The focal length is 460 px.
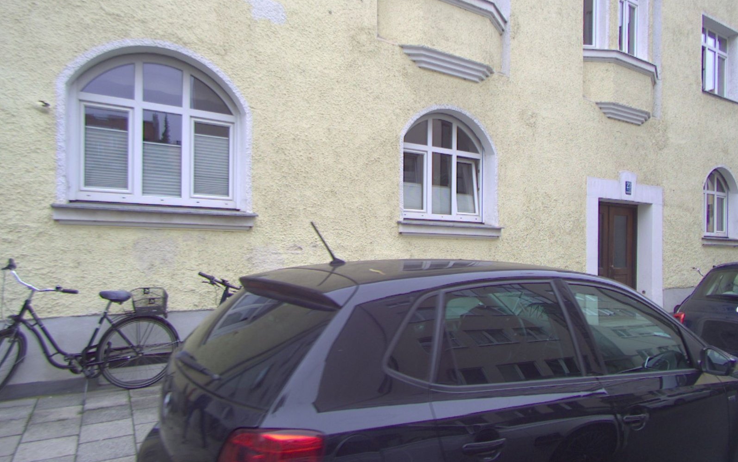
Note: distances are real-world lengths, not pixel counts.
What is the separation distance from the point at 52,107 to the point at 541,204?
6.78 metres

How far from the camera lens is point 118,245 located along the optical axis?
15.0 feet

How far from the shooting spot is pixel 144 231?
4693 mm

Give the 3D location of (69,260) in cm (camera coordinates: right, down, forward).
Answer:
(-284, 27, 436)

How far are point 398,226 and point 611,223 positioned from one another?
627cm

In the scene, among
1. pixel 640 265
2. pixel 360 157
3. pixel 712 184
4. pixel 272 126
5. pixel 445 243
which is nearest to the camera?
pixel 272 126

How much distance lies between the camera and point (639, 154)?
30.1 ft

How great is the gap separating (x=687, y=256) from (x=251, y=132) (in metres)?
9.77

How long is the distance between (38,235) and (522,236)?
20.9 feet

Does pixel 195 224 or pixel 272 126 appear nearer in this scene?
pixel 195 224

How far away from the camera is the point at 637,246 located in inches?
371

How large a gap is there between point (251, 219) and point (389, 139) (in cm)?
218

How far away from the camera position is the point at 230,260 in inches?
201

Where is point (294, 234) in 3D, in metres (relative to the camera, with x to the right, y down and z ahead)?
(-0.89, 0.04, 5.49)

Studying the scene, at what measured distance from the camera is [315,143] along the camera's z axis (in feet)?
18.5

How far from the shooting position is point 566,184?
315 inches

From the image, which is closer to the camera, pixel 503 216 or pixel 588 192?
pixel 503 216

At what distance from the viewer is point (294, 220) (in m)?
5.48

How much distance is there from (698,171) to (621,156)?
2.90 m

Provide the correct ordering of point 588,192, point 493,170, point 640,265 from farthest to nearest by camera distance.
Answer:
1. point 640,265
2. point 588,192
3. point 493,170

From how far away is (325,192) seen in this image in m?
5.71

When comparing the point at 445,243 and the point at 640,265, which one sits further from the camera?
the point at 640,265

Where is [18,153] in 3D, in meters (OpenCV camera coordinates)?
(-3.16, -0.67, 4.19)
